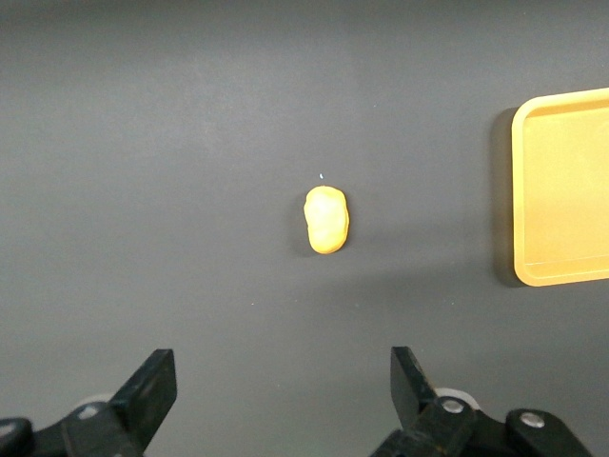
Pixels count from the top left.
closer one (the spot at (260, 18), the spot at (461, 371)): the spot at (260, 18)
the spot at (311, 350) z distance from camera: 59 cm
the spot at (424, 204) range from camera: 54 cm
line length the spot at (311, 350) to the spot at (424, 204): 29 cm
